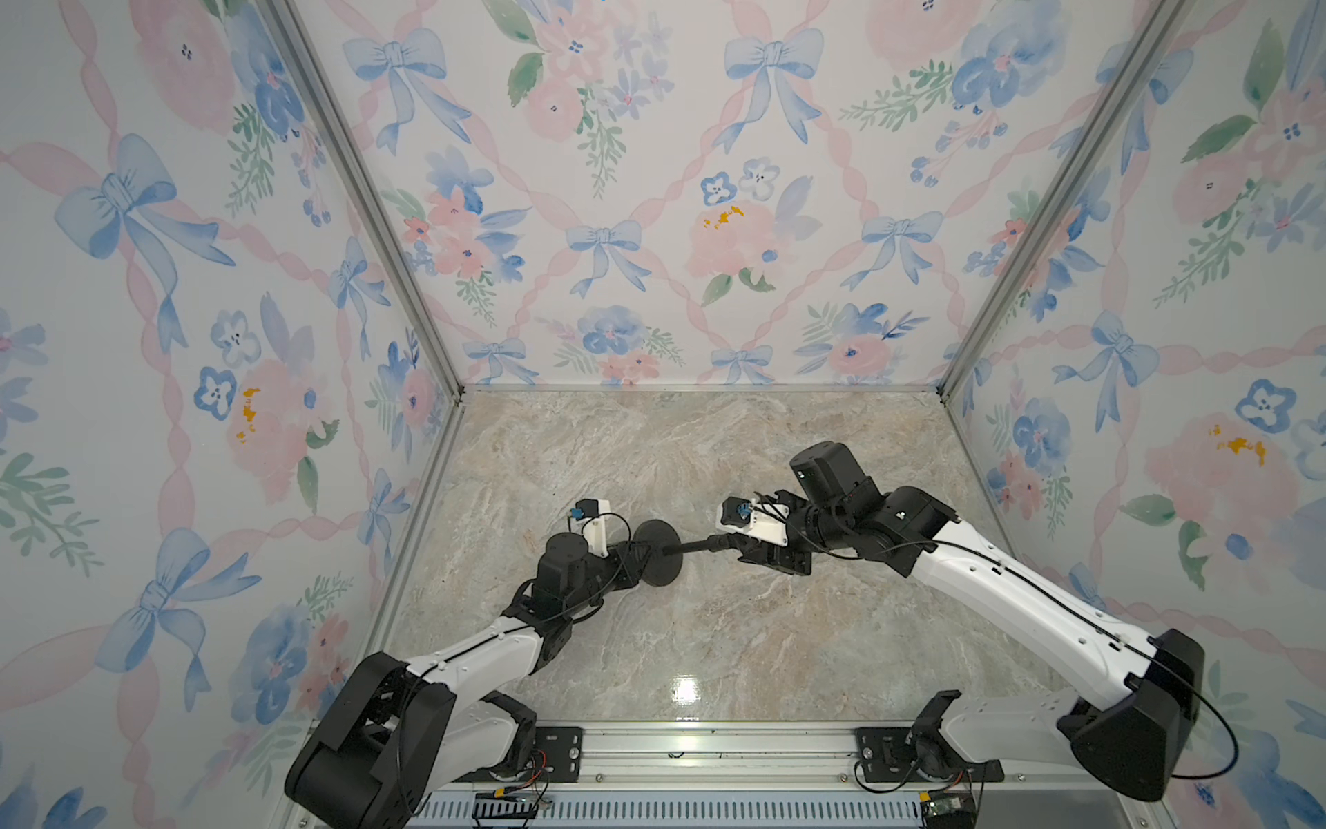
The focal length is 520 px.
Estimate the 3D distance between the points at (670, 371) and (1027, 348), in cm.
73.2
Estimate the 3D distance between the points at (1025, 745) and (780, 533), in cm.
32.8
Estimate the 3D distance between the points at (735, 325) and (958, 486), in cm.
57.5
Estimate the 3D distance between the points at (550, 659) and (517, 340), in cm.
74.2
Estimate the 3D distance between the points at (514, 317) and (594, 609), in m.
0.658
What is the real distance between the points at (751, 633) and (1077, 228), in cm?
88.7
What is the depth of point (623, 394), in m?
1.224
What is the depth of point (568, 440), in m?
1.138
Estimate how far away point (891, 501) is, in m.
0.545
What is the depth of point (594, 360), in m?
1.203
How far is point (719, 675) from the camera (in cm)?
83.4
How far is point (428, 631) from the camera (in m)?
0.876
